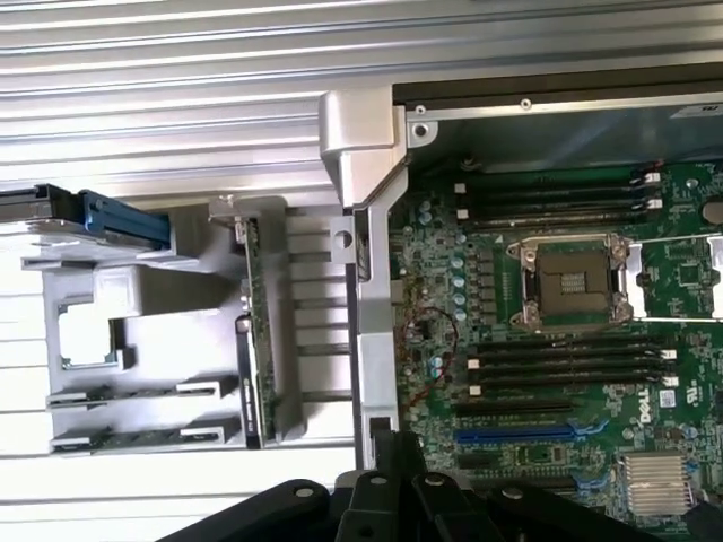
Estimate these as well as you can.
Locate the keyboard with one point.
Not in view.

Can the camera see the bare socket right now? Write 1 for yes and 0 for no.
1

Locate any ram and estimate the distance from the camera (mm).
565,348, 351 mm

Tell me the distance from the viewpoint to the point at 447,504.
96 mm.

